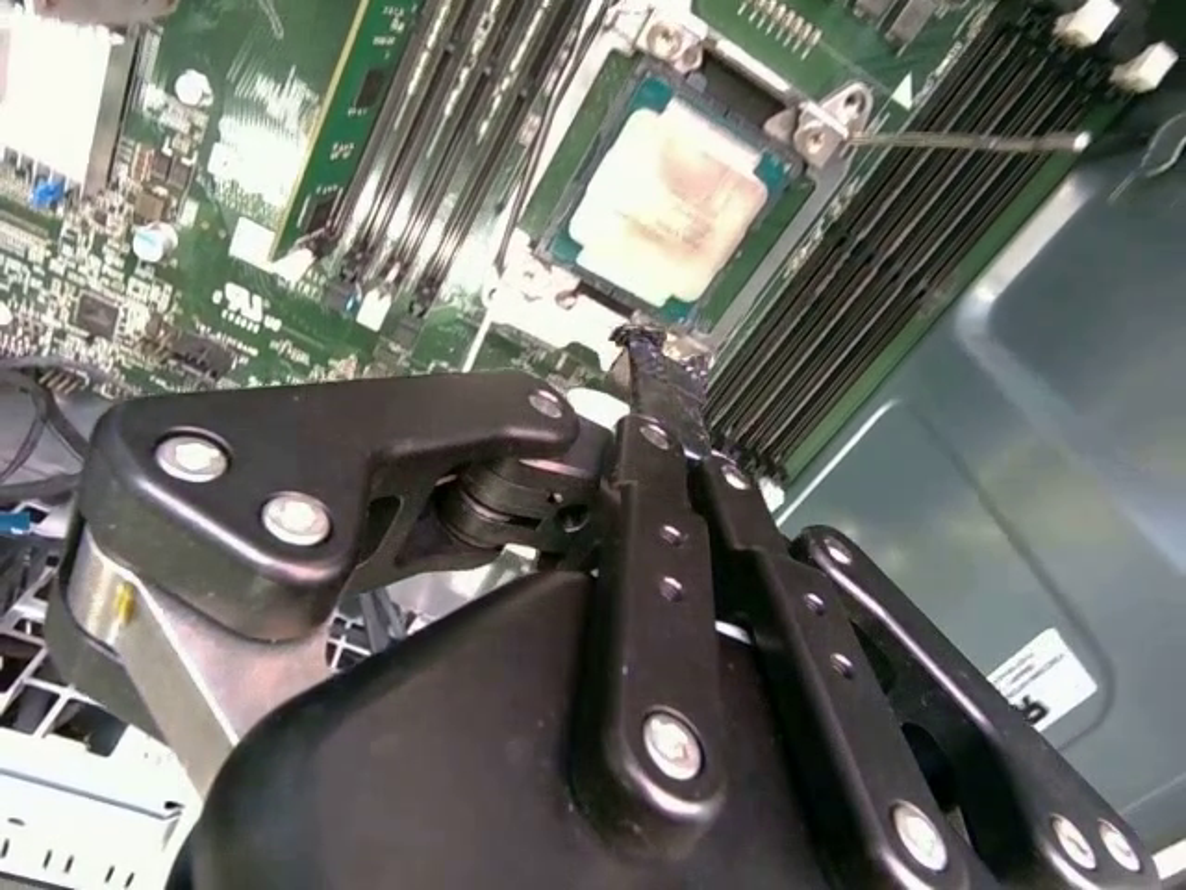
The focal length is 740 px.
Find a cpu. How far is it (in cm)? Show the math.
Position in the image: (664, 175)
Endpoints: (615, 295), (726, 109)
Apparent size = √((726 − 615)² + (295 − 109)²) = 217 px
Actual size ≈ 5.7 cm
Distance from the camera = focal length × actual size ÷ apparent size = 740 × 5.7 ÷ 217 = 19.4 cm
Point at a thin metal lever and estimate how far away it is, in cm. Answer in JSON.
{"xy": [964, 141], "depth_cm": 15.0}
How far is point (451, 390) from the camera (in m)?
0.105
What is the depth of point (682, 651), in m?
0.074
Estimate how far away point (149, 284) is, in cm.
21.5
